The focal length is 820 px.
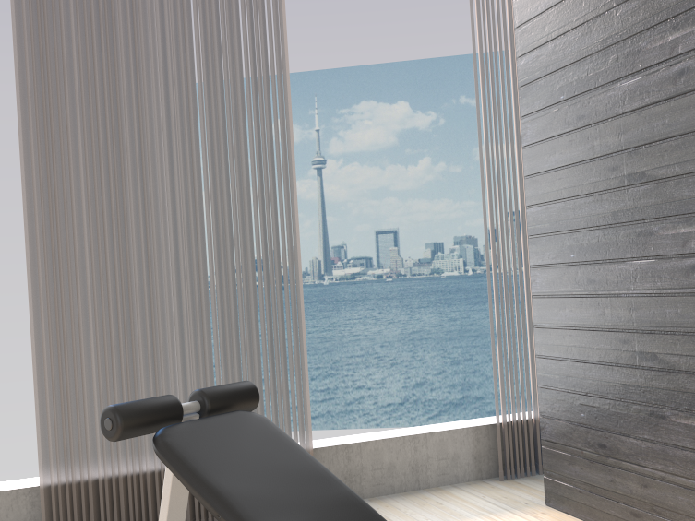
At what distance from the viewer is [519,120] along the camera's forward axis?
157 inches

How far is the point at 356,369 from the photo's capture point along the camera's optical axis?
33.1m

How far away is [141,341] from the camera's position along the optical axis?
334cm

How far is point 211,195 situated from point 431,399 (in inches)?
1178

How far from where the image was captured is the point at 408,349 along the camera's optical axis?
32.7 meters

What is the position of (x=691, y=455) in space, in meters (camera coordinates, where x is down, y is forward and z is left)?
(0.63, 2.61, -1.11)

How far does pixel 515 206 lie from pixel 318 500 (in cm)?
248

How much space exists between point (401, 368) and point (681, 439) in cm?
3040

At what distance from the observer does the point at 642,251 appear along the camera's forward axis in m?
2.79

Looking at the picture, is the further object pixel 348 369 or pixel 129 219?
pixel 348 369

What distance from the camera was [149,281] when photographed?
3391 millimetres

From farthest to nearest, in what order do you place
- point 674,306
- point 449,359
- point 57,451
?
point 449,359 → point 57,451 → point 674,306

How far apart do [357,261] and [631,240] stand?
99.6 feet

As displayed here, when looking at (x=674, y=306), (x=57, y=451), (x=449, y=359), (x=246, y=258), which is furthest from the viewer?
(x=449, y=359)

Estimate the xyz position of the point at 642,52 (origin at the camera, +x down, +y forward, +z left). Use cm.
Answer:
(-70, 274, -99)

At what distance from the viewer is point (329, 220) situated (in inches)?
1316

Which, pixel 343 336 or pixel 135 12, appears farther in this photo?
pixel 343 336

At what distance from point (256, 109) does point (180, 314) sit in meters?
0.94

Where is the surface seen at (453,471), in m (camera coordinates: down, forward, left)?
(1.01, 3.87, -0.51)

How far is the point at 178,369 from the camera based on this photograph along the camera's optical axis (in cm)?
339

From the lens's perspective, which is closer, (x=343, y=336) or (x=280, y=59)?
(x=280, y=59)

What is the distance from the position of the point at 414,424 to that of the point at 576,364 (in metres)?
30.2

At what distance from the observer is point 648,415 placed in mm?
2793
